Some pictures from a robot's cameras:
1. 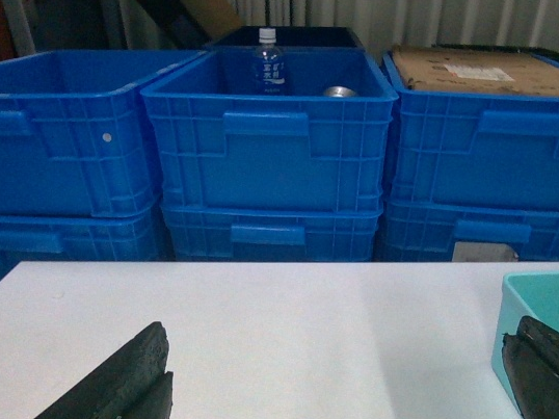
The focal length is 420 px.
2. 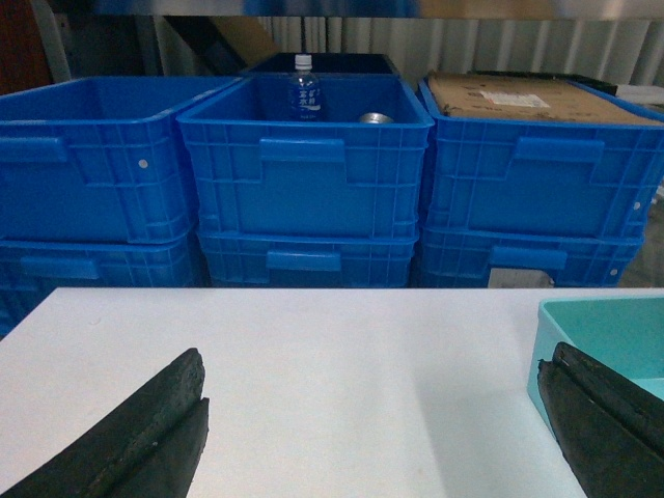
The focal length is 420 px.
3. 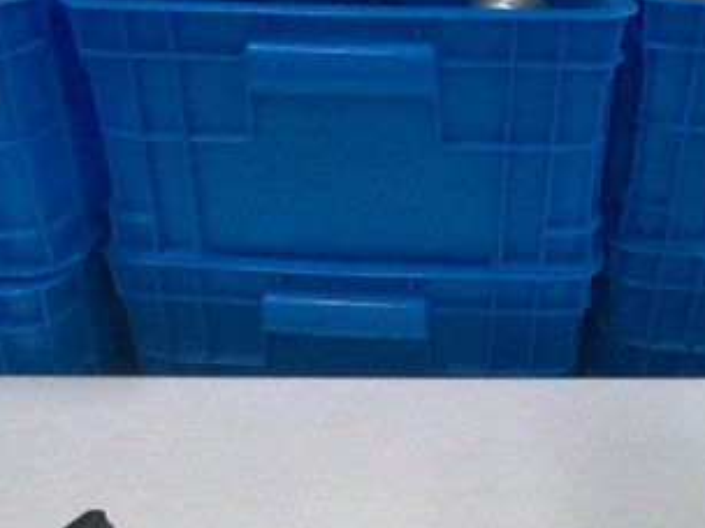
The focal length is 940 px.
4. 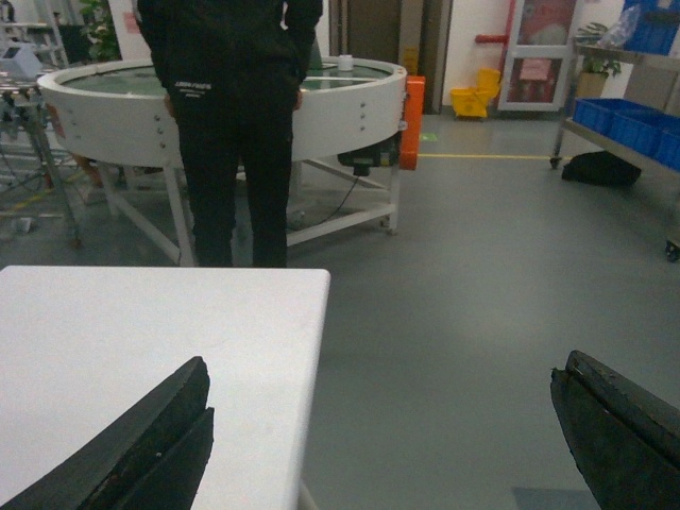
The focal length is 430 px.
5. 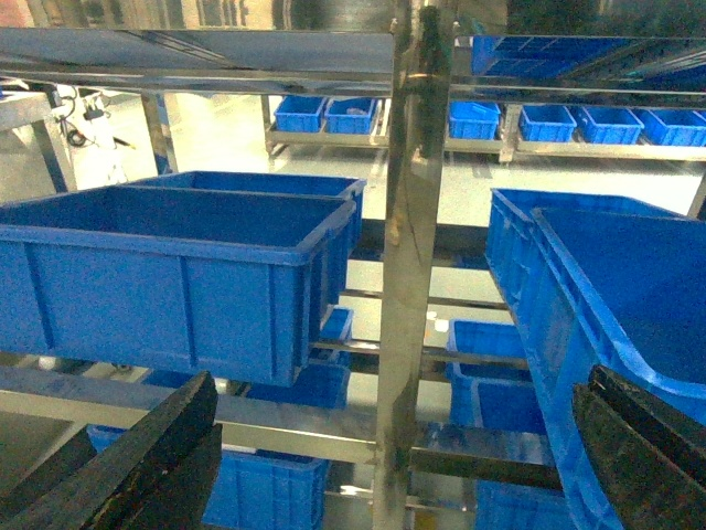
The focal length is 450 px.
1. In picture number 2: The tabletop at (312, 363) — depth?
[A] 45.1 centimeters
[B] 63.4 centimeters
A
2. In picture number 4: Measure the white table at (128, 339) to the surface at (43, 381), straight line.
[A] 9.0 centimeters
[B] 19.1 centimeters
A
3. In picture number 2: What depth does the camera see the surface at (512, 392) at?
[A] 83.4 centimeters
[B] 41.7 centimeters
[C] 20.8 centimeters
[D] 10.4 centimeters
B
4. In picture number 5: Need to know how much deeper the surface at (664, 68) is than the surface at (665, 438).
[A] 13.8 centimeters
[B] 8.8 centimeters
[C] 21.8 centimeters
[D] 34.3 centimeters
D
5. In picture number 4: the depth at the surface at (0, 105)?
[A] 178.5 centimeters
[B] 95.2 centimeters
A
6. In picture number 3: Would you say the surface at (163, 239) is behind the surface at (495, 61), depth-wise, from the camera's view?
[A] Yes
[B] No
A
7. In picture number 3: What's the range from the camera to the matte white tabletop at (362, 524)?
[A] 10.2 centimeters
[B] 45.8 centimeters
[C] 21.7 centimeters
B
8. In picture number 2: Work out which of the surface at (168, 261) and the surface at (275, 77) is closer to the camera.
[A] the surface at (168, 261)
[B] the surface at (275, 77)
A
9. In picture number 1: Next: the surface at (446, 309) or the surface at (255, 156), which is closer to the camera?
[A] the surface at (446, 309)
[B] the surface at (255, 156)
A
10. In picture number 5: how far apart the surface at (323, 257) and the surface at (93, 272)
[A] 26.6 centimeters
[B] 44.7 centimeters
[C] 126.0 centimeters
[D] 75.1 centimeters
A
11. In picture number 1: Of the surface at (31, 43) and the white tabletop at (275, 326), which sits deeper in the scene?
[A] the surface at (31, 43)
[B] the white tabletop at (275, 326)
A
